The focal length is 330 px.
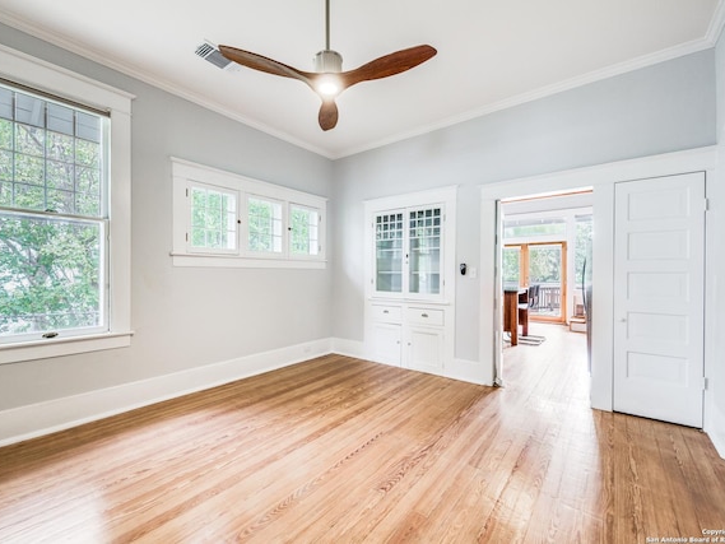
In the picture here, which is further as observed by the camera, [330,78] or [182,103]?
[182,103]

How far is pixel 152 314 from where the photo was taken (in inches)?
124

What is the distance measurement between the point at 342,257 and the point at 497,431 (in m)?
3.23

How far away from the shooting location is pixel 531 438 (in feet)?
8.70

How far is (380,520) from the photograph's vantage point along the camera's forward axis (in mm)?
1739

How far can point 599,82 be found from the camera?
3.25 meters

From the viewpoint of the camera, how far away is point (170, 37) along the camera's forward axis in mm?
2624

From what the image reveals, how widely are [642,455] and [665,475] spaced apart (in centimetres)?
25

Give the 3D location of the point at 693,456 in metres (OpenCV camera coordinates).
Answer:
(2.32, 1.30, 2.43)

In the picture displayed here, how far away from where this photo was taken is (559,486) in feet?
6.79

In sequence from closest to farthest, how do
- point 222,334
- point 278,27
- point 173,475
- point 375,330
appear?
point 173,475, point 278,27, point 222,334, point 375,330

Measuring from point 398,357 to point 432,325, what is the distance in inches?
27.5

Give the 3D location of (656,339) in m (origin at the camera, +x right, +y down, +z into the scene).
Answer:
(2.55, 0.59, 3.00)

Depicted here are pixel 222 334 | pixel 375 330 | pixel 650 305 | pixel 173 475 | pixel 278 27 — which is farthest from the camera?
pixel 375 330

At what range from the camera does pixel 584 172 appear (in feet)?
10.8

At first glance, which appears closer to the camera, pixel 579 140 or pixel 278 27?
pixel 278 27

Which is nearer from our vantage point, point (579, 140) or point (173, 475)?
point (173, 475)

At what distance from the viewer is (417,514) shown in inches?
70.6

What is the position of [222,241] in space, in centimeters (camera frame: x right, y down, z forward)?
(-164, -36, 377)

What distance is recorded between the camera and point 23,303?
2.45 metres

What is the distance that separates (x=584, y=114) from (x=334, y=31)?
2.52 meters

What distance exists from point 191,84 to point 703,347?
17.0 ft

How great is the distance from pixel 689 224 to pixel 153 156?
15.8 ft
